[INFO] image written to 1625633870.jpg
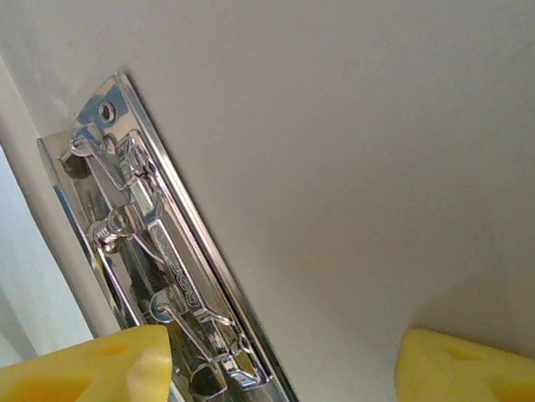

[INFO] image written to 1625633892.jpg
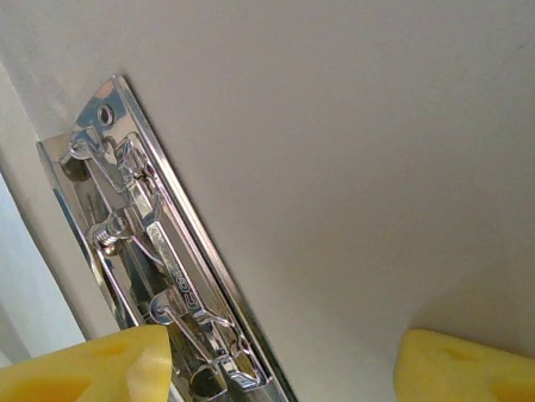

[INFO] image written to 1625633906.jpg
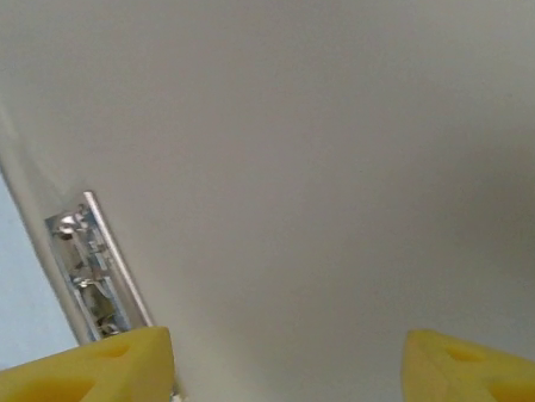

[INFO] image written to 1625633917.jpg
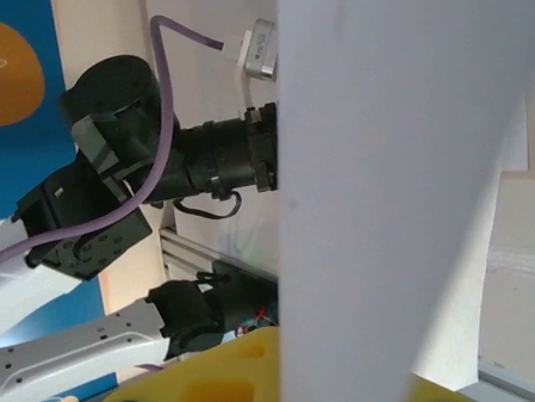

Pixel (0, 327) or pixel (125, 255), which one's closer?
Pixel (0, 327), I think.
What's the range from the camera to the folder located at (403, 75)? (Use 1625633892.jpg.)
Its depth is about 7.9 cm.
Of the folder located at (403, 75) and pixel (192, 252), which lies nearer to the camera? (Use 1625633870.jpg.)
The nearer one is the folder located at (403, 75).
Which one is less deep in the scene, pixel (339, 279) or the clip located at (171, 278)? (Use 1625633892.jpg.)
Pixel (339, 279) is nearer.
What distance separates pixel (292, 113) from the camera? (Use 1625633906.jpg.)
Pixel (292, 113) sits about 13.0 cm away.
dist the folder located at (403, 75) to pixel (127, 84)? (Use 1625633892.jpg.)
Around 7.4 cm.
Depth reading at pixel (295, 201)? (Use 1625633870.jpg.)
The depth is 10.0 cm.
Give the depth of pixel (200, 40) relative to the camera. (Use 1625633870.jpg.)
Approximately 10.4 cm.
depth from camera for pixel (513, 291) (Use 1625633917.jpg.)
I'd say 34.4 cm.
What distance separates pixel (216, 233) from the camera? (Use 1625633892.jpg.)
It's 11.6 cm away.
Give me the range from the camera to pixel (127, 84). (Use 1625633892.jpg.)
The depth is 12.1 cm.
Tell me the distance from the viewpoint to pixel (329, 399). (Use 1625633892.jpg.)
Close to 10.8 cm.
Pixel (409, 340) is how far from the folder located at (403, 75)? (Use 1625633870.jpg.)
Approximately 5.0 cm.
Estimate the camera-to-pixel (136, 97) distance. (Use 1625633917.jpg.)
About 31.1 cm from the camera.
